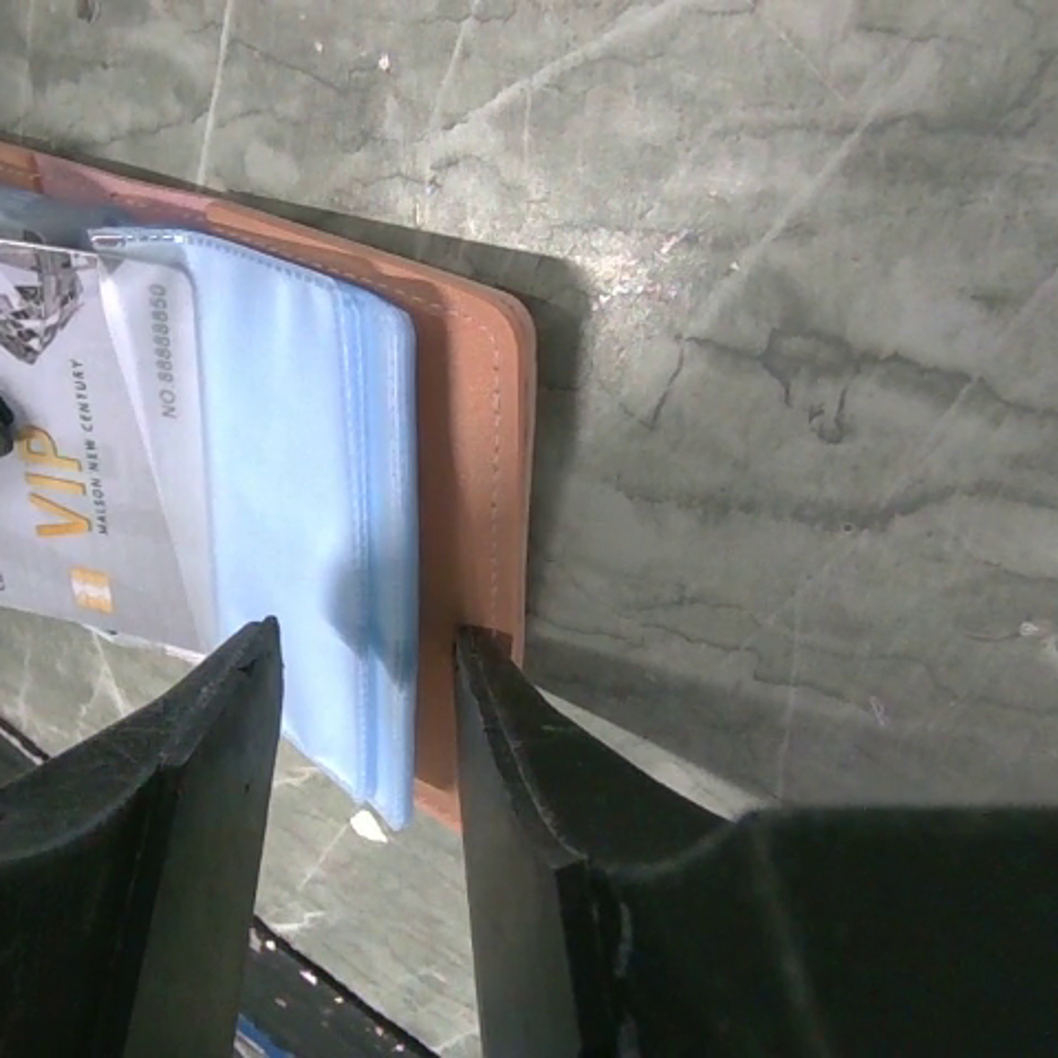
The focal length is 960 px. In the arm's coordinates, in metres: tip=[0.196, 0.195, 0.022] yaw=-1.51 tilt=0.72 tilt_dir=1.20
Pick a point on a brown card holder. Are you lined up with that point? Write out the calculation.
Brown card holder: pixel (477, 375)
Spot straight below the gripper: (375, 635)
Error right in the picture: about 0.013 m
Error up in the picture: about 0.046 m
Picture right, in the arm's axes = (cos(yaw), sin(yaw)) = (cos(-1.51), sin(-1.51)) = (0.061, -0.998)
Picture up, in the arm's axes = (-sin(yaw), cos(yaw)) = (0.998, 0.061)
Move = error right * picture right + error up * picture up = 0.013 * (0.061, -0.998) + 0.046 * (0.998, 0.061) = (0.047, -0.010) m
Goal = tip + move = (0.196, 0.195) + (0.047, -0.010) = (0.243, 0.185) m
Length of the move = sqrt(0.047^2 + (-0.010)^2) = 0.048 m
Lined up (within 0.02 m)? 0.048 >= 0.02, so no
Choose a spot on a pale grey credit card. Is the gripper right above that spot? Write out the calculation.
Pale grey credit card: pixel (62, 325)
Spot straight below the gripper: (375, 635)
Error right in the picture: about -0.063 m
Error up in the picture: about 0.038 m
Picture right, in the arm's axes = (cos(yaw), sin(yaw)) = (cos(-1.51), sin(-1.51)) = (0.061, -0.998)
Picture up, in the arm's axes = (-sin(yaw), cos(yaw)) = (0.998, 0.061)
Move = error right * picture right + error up * picture up = -0.063 * (0.061, -0.998) + 0.038 * (0.998, 0.061) = (0.034, 0.065) m
Goal = tip + move = (0.196, 0.195) + (0.034, 0.065) = (0.230, 0.260) m
Length of the move = sqrt(0.034^2 + 0.065^2) = 0.073 m
Lined up (within 0.02 m)? 0.073 >= 0.02, so no
